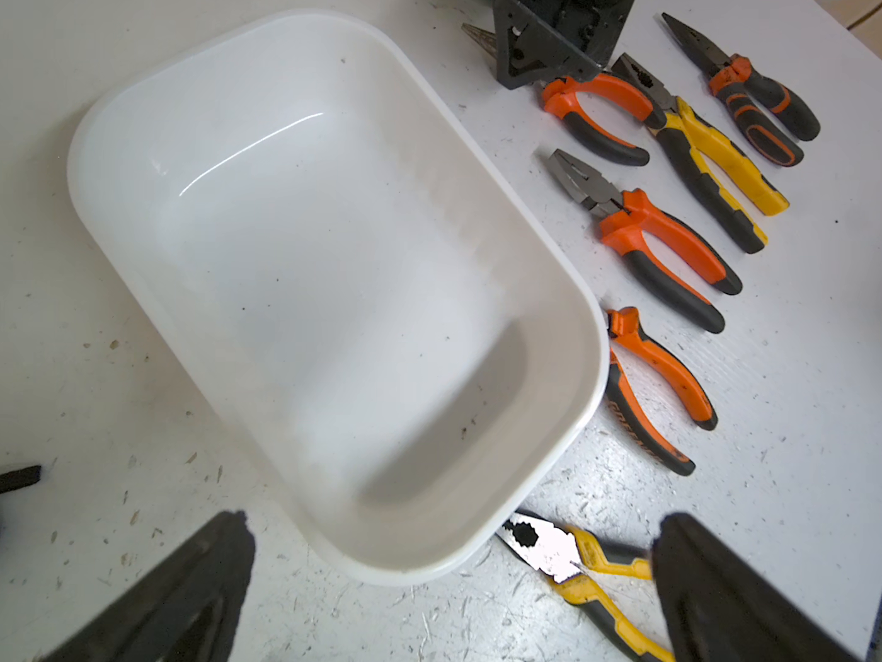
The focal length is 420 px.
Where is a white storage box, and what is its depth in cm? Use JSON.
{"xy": [309, 245], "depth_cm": 25.2}
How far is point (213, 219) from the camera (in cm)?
24.3
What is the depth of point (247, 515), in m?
0.212
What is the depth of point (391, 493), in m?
0.229
